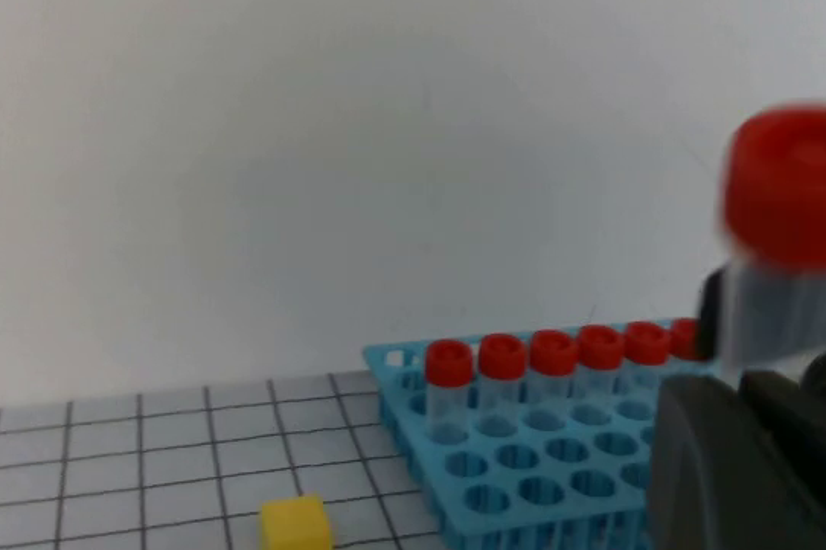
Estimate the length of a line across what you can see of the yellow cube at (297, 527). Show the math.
Physical size ≈ 3.8 cm
Endpoints: (261, 527), (329, 527)
Size in pixels = 329 - 261 = 68 px
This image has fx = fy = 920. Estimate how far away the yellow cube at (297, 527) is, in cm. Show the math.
Depth = focal length × physical size / size in pixels = 920 × 3.8 / 68 = 51.4 cm
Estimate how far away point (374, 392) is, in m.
0.733
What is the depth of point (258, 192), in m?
0.677
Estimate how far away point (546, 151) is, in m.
0.722
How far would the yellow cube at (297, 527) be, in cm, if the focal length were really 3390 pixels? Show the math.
Depth = focal length × physical size / size in pixels = 3390 × 3.8 / 68 = 189.4 cm
